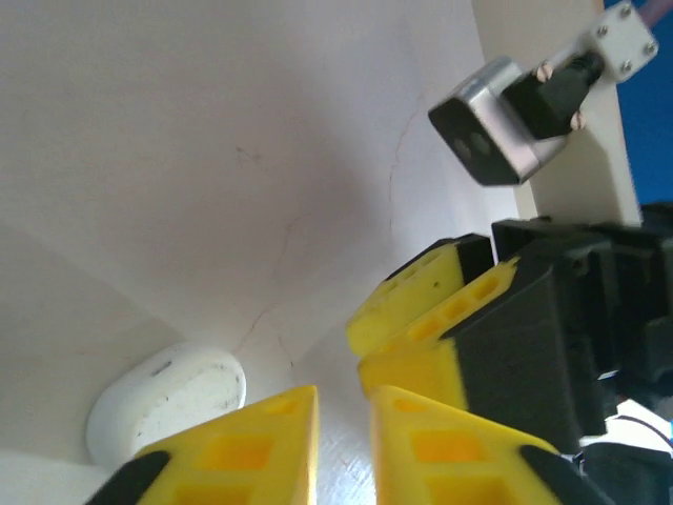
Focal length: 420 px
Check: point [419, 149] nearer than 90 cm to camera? Yep.
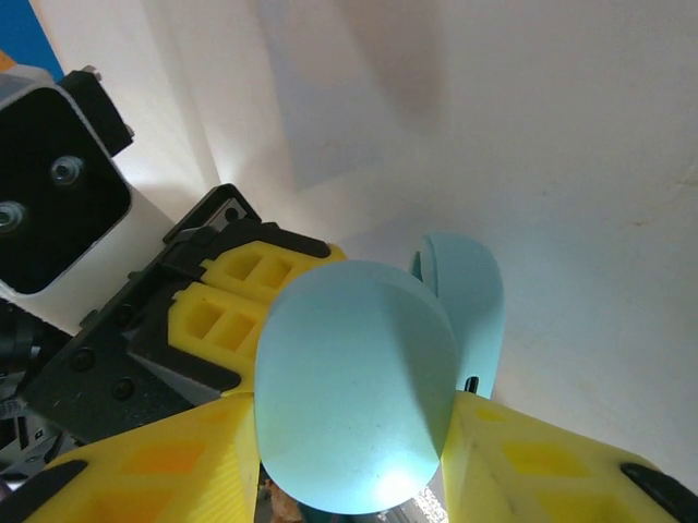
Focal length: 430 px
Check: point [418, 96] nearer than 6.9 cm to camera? Nope.
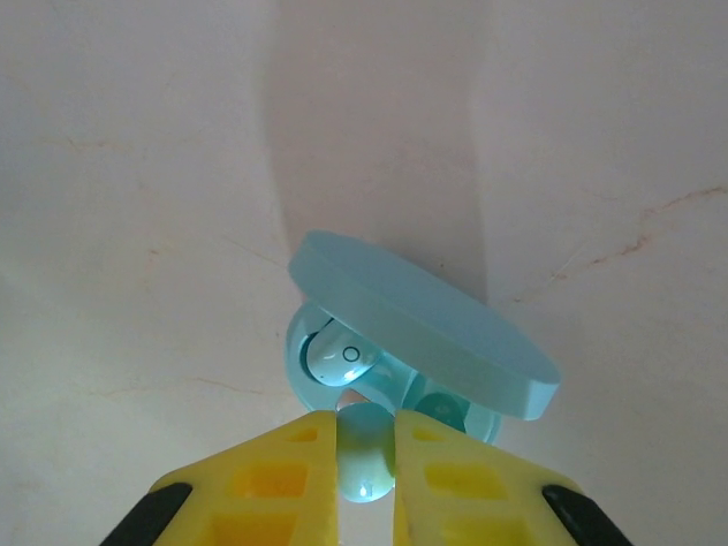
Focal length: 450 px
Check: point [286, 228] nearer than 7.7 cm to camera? Nope.
